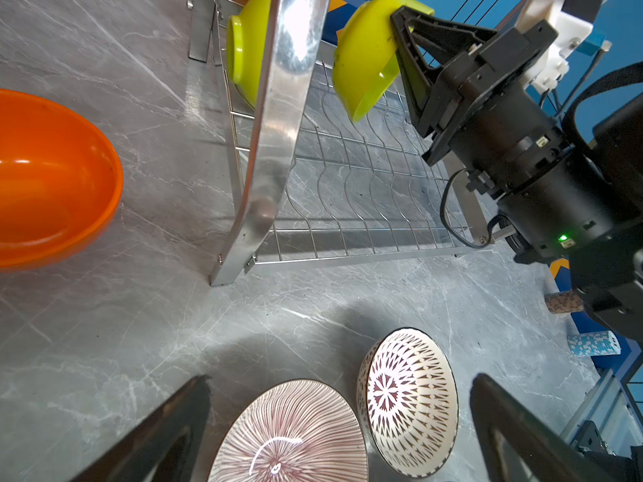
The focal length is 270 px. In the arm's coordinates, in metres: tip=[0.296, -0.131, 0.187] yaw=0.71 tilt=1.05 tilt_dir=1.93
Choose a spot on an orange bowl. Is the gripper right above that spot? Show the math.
Orange bowl: pixel (43, 169)
Spot straight below the gripper: (235, 389)
Offset right in the picture ~ -0.159 m
Offset up in the picture ~ 0.128 m
Picture right, in the arm's axes = (cos(yaw), sin(yaw)) = (cos(0.71), sin(0.71)) = (0.758, 0.652)
Picture up, in the arm's axes = (-sin(yaw), cos(yaw)) = (-0.652, 0.758)
Move = offset right * picture right + offset up * picture up = -0.159 * (0.758, 0.652) + 0.128 * (-0.652, 0.758) = (-0.204, -0.007) m
Goal = tip + move = (0.296, -0.131) + (-0.204, -0.007) = (0.092, -0.138) m
Distance to move = sqrt((-0.204)**2 + (-0.007)**2) = 0.204 m
Lined up (within 0.02 m)? 0.204 >= 0.02, so no
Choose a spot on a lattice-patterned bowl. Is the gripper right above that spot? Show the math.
Lattice-patterned bowl: pixel (408, 390)
Spot straight below the gripper: (235, 389)
Offset right in the picture ~ 0.179 m
Offset up in the picture ~ -0.002 m
Picture right, in the arm's axes = (cos(yaw), sin(yaw)) = (cos(0.71), sin(0.71)) = (0.758, 0.652)
Picture up, in the arm's axes = (-sin(yaw), cos(yaw)) = (-0.652, 0.758)
Move = offset right * picture right + offset up * picture up = 0.179 * (0.758, 0.652) + (-0.002) * (-0.652, 0.758) = (0.137, 0.115) m
Goal = tip + move = (0.296, -0.131) + (0.137, 0.115) = (0.433, -0.016) m
Distance to move = sqrt(0.137**2 + 0.115**2) = 0.179 m
Lined up (within 0.02 m)? 0.179 >= 0.02, so no
